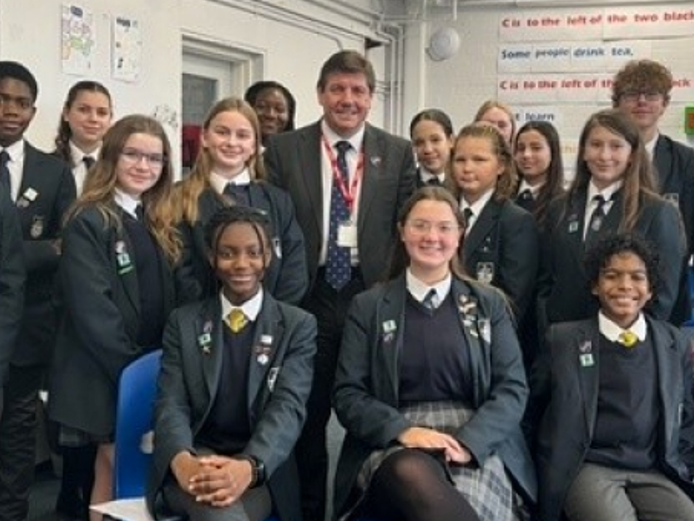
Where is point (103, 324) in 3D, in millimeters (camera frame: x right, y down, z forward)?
(-677, 176, 2599)

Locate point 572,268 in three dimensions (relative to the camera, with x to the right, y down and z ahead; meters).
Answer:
(0.69, 0.03, 2.77)

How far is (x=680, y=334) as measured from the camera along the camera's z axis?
2537 mm

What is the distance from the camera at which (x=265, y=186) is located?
2.82 metres

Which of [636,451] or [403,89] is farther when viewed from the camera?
[403,89]

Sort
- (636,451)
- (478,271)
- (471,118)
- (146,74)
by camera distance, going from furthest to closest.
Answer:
(471,118) → (146,74) → (478,271) → (636,451)

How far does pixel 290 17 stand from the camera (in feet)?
18.2

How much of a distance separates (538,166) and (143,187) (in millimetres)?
1514

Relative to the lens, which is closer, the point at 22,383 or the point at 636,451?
the point at 636,451

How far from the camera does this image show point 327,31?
601cm

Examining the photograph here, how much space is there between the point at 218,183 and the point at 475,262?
84 centimetres

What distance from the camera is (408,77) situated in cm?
681

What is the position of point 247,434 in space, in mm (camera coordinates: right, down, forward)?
(-263, 461, 2470)

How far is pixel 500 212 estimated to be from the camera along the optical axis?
114 inches

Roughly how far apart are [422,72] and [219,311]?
4.64m

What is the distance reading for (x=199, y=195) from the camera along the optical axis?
2781 millimetres

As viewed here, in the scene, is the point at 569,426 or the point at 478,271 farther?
the point at 478,271

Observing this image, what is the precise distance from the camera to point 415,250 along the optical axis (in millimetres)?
2529

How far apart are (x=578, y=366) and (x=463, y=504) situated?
532 mm

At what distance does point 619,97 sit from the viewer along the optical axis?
320 cm

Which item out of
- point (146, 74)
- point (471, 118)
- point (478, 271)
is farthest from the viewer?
point (471, 118)

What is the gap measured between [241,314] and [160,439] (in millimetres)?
391

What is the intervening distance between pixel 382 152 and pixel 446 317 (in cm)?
69
